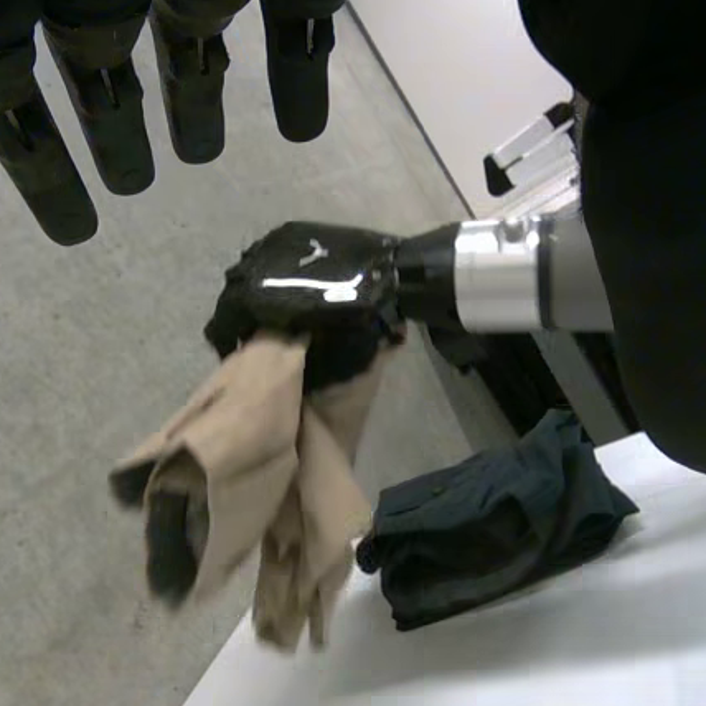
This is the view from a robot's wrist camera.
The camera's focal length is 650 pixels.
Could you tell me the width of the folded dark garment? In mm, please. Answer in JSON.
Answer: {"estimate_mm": 219}
